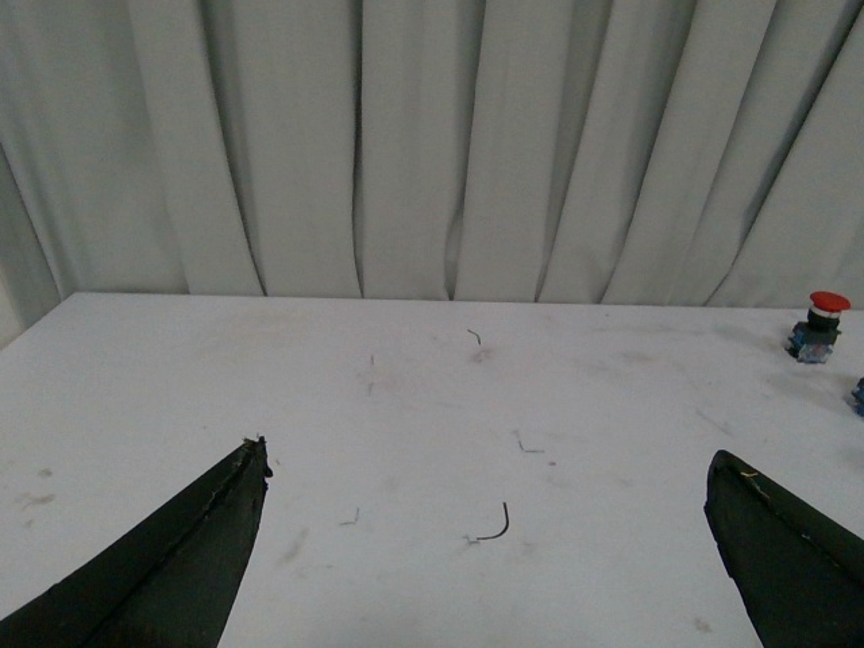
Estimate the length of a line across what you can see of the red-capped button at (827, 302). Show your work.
True size ≈ 3.7 cm
Edges: (813, 302), (849, 302)
Size in the image = 849 - 813 = 36 px
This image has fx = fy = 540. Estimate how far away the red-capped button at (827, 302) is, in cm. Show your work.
Distance from the camera = focal length * true size / size in the image = 540 * 3.7 / 36 = 55.5 cm
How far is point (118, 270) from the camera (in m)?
0.667
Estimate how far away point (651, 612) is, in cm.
34.4
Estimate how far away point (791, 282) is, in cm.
68.7
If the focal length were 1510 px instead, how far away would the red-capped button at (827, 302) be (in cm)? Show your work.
Distance from the camera = focal length * true size / size in the image = 1510 * 3.7 / 36 = 155.2 cm
